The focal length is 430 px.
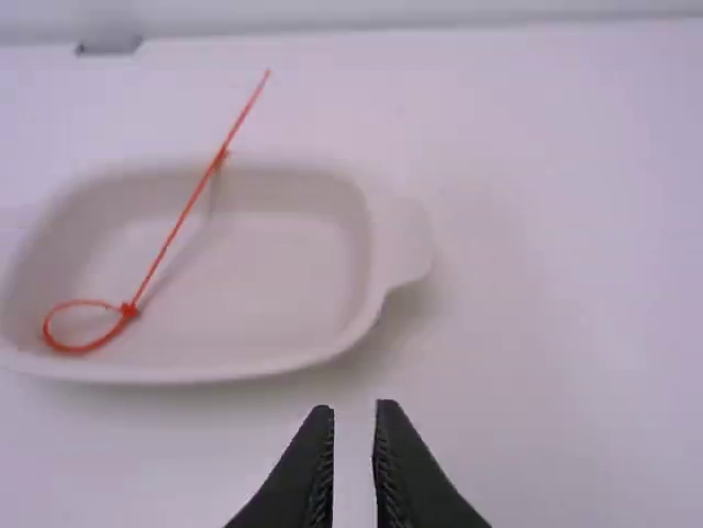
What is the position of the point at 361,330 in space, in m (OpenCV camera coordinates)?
(0.004, 0.025, 0.178)

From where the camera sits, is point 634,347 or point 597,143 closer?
point 634,347

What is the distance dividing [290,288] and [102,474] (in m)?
0.120

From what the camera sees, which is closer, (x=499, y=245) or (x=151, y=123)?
(x=499, y=245)

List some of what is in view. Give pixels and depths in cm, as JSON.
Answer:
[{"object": "white dish", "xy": [374, 276], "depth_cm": 19.7}]

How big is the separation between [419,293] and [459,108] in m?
0.183

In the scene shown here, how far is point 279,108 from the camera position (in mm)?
347

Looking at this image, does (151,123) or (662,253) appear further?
(151,123)

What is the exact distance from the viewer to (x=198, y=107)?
350mm

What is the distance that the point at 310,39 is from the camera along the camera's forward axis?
0.417 m

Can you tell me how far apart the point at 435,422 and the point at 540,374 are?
5.8 cm

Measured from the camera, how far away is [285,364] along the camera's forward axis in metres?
0.173

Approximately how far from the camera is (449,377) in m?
0.207

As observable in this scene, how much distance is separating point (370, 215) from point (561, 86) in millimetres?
245

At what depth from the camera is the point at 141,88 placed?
370mm

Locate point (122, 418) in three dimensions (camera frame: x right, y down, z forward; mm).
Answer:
(-107, 69, 198)

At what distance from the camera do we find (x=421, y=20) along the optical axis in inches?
17.26

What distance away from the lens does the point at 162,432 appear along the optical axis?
19.4cm
